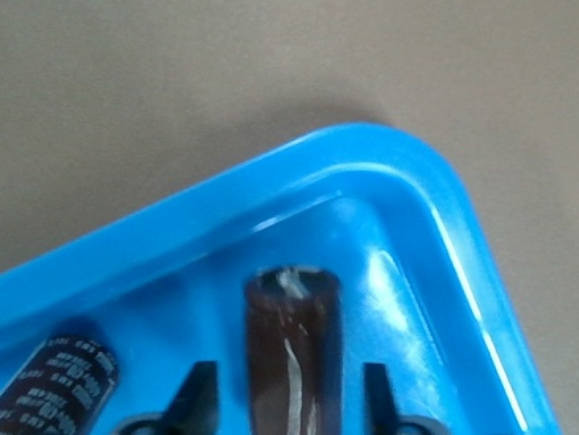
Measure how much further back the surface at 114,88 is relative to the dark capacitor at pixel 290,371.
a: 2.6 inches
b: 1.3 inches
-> b
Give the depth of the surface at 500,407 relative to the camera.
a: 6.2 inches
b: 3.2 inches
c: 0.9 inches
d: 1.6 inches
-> a
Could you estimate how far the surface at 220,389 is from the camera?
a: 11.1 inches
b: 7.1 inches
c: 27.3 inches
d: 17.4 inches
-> b
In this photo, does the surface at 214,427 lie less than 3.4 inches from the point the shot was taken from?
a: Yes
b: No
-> b
